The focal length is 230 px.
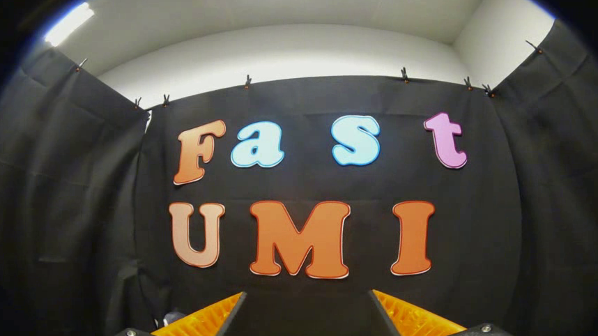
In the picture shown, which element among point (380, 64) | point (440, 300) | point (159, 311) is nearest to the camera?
point (440, 300)

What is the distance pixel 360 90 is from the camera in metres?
0.995

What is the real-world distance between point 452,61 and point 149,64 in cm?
285.5

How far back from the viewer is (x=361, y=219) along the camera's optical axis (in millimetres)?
762

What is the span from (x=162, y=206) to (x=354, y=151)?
36.12 inches

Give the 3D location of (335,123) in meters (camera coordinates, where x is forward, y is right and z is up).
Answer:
(0.932, 0.149, 0.218)

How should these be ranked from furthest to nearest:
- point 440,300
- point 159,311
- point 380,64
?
point 380,64 > point 159,311 > point 440,300

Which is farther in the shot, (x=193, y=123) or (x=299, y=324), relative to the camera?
(x=193, y=123)

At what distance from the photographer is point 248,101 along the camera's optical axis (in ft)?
3.543

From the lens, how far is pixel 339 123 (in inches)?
36.54

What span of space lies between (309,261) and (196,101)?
111.9 cm

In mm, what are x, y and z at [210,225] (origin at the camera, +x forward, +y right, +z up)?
(854, -365, -256)

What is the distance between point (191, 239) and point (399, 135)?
0.998 metres

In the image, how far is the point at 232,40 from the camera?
1.666 m

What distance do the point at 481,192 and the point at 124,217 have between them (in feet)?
5.372

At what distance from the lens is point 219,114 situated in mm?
1083

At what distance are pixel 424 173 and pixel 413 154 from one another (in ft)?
0.327

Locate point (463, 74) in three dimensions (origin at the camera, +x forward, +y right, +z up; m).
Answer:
(1.291, 1.236, 0.909)

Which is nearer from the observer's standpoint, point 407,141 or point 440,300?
point 440,300

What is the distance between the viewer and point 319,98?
3.291 ft

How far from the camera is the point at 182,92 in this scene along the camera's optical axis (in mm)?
1443

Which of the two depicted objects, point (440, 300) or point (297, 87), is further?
point (297, 87)

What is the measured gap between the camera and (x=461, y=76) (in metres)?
1.284
